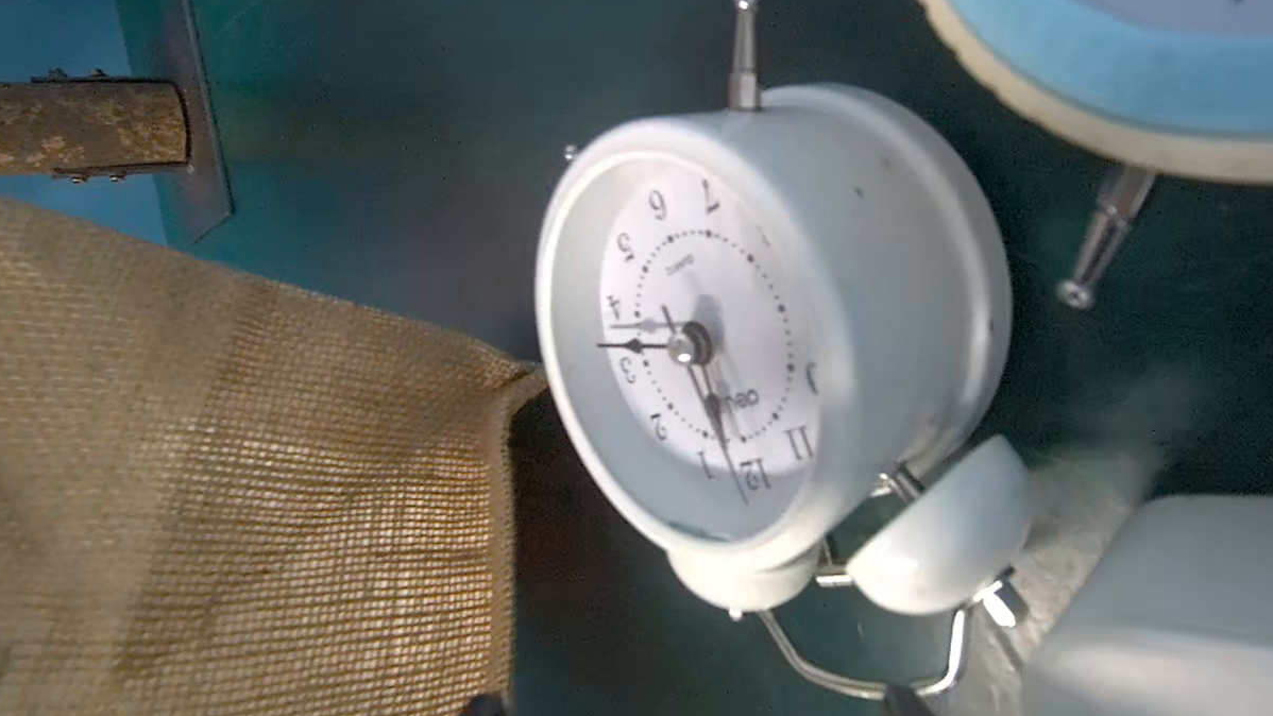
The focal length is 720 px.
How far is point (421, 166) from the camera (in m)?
0.273
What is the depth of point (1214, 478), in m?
0.114
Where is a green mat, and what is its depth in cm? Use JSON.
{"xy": [368, 10], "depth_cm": 28.5}
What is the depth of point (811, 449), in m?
0.113
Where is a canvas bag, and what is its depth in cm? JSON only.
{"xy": [68, 450], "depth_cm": 15.4}
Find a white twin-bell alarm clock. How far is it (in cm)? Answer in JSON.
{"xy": [767, 329], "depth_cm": 11.5}
